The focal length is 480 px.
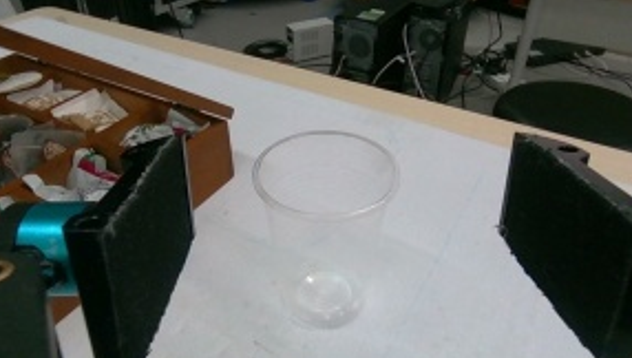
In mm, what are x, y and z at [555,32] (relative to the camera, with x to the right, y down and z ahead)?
(793, -486, 1607)

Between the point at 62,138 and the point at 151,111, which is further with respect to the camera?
the point at 151,111

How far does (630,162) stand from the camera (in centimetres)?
42.7

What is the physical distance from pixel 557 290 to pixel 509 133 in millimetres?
395

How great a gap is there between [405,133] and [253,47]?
6.617ft

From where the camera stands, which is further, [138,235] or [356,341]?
[356,341]

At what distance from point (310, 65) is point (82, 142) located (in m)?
1.907

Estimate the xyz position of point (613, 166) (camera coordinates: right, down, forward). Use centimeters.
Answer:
(25.8, -1.0, 42.0)

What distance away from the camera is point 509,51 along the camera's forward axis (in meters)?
2.153

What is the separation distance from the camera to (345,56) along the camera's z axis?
1.715 metres

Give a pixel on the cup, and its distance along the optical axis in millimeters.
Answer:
(325, 219), 206 millimeters

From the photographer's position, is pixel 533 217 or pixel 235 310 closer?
pixel 533 217

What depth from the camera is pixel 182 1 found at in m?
2.486

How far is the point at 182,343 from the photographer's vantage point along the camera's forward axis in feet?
0.858

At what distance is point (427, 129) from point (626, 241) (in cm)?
37.3

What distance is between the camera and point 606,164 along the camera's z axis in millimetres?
424

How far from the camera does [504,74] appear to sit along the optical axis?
2.019m

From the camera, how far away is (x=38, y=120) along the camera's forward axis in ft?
1.169
